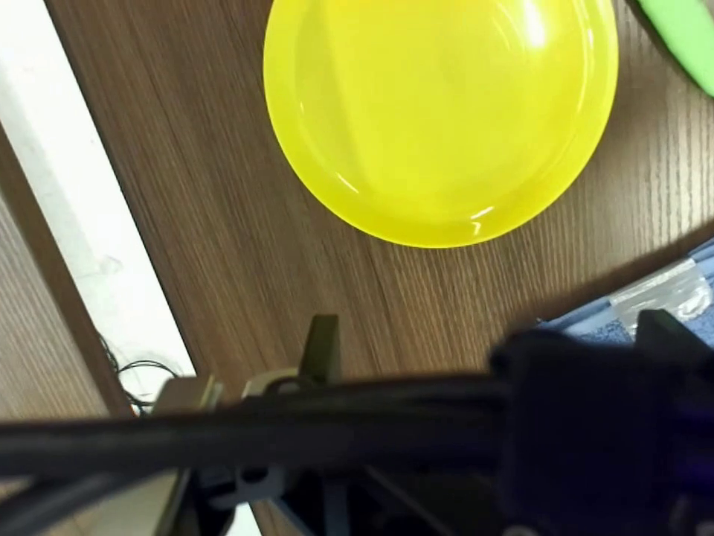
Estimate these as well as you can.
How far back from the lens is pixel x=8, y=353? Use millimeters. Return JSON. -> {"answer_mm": 308}
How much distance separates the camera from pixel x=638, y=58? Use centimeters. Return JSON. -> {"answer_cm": 27.7}
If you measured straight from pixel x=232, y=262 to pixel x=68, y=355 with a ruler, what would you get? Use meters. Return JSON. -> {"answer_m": 0.126}
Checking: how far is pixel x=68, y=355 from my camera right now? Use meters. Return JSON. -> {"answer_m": 0.300}
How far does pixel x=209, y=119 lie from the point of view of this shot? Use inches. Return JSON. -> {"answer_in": 14.1}
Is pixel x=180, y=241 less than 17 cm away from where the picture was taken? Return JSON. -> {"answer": false}
